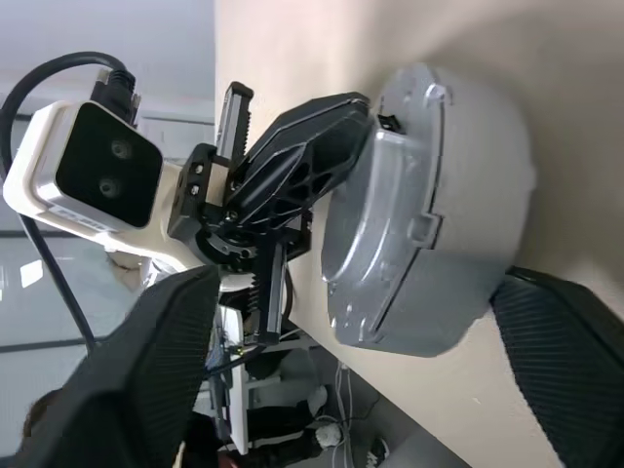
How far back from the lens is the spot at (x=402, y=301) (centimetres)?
8.6cm

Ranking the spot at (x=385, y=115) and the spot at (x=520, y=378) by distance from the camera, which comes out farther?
The spot at (x=385, y=115)

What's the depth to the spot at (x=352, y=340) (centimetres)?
9.7cm

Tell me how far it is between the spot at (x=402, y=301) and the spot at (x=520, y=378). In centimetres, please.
2.9cm

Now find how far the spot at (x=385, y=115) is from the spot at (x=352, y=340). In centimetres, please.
6.0cm

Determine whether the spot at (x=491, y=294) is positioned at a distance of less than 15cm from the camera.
Yes

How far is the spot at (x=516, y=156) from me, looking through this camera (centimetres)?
8.8cm

